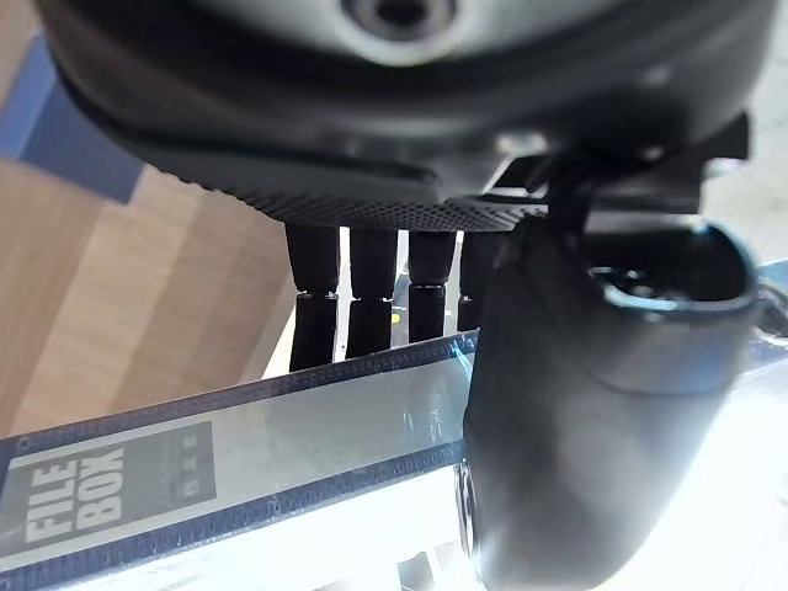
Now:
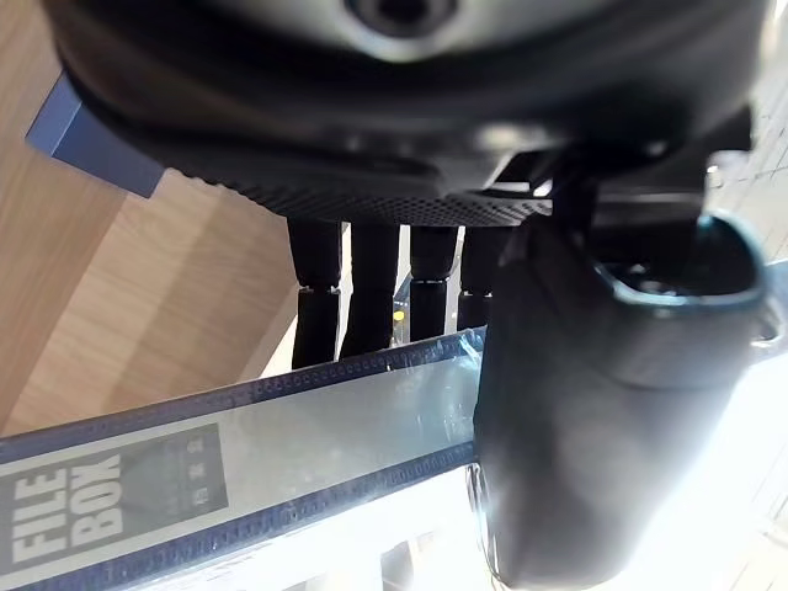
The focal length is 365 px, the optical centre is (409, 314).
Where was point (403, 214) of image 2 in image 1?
on the gripper
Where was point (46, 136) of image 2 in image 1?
[12, 137]
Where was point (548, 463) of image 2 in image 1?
on the gripper
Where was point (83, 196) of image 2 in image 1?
[58, 204]
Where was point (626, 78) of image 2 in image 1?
on the gripper
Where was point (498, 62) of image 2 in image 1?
on the gripper
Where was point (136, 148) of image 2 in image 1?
on the gripper
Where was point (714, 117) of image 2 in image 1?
on the gripper
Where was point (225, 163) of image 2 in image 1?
on the gripper
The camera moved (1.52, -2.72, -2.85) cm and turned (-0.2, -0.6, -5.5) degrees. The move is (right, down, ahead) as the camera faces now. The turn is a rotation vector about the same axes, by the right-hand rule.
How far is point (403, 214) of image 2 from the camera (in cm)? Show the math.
Match in image 1: it moves with the camera, so can't triangulate
Depth ~ 7.7 cm
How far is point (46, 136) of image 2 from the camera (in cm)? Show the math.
Match in image 1: (12, 137)
Lens distortion: too large to triangulate
Depth ~ 42.4 cm
